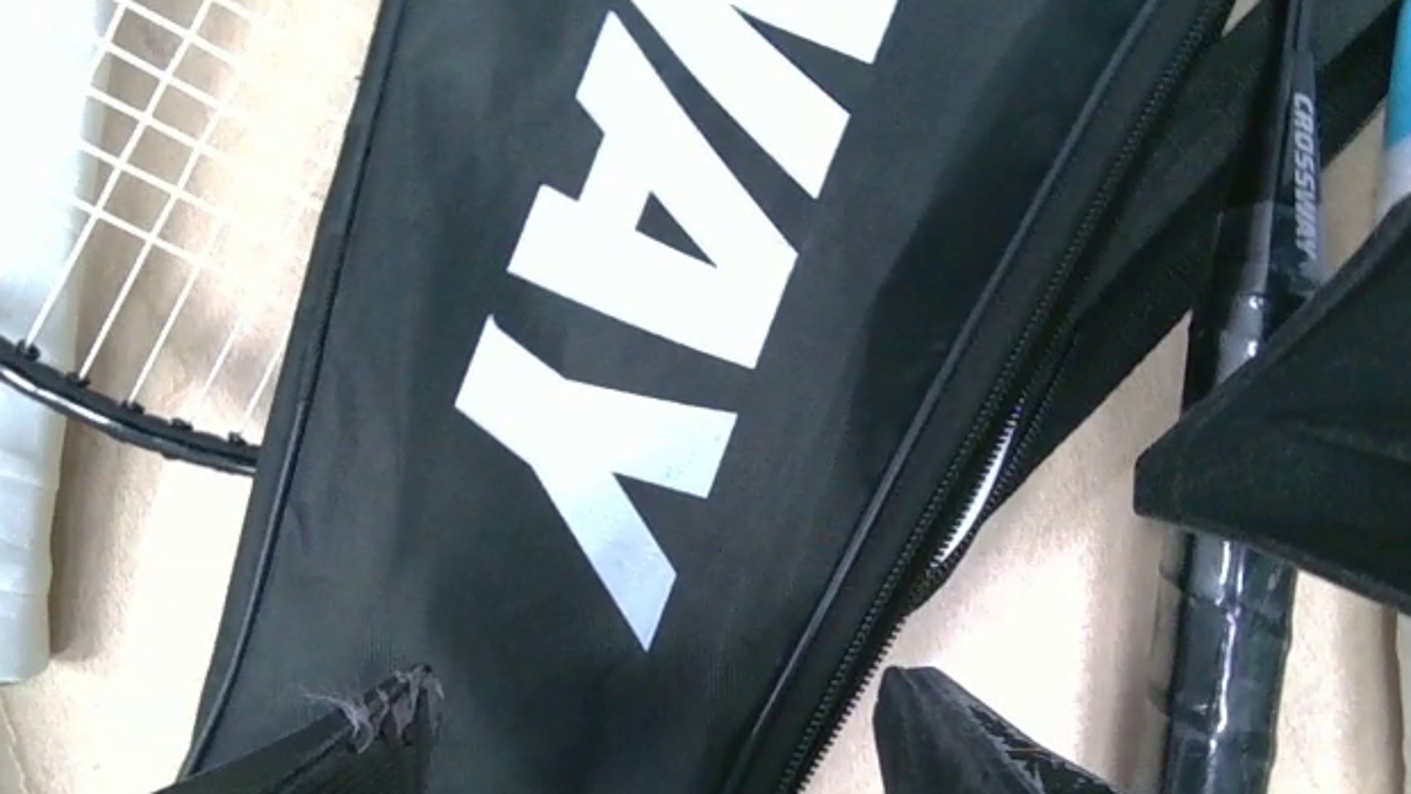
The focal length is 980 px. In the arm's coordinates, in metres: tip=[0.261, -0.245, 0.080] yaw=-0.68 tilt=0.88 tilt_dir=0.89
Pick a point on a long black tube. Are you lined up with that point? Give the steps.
Long black tube: at (1230, 585)
Spot straight below the gripper: (687, 672)
Offset right in the picture ≈ 0.104 m
Offset up in the picture ≈ 0.016 m
Picture right, in the arm's axes = (cos(yaw), sin(yaw)) = (cos(-0.68), sin(-0.68)) = (0.778, -0.629)
Picture up, in the arm's axes = (-sin(yaw), cos(yaw)) = (0.629, 0.778)
Move = offset right * picture right + offset up * picture up = 0.104 * (0.778, -0.629) + 0.016 * (0.629, 0.778) = (0.091, -0.053) m
Goal = tip + move = (0.261, -0.245) + (0.091, -0.053) = (0.352, -0.298) m
Length of the move = sqrt(0.091^2 + (-0.053)^2) = 0.105 m
Lined up (within 0.02 m)? 0.105 >= 0.02, so no
